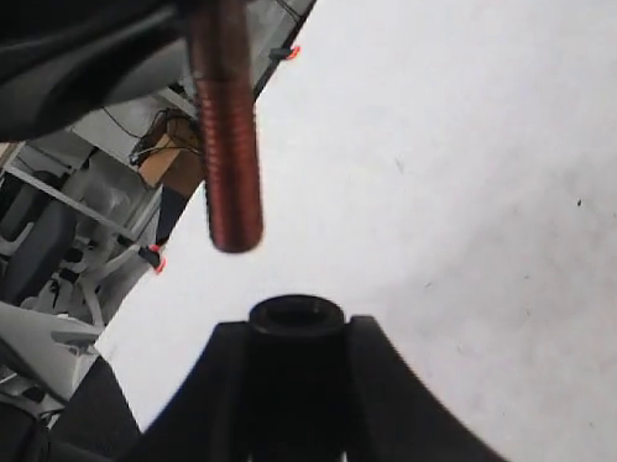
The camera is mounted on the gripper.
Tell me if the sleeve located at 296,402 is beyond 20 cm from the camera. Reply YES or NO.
NO.

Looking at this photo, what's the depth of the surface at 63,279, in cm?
296.2 cm.

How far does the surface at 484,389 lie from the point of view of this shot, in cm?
32.9 cm.

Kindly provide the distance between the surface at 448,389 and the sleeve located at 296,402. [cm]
25.8 cm.

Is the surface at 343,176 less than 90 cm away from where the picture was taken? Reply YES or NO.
YES.

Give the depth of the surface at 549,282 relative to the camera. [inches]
13.0 in.

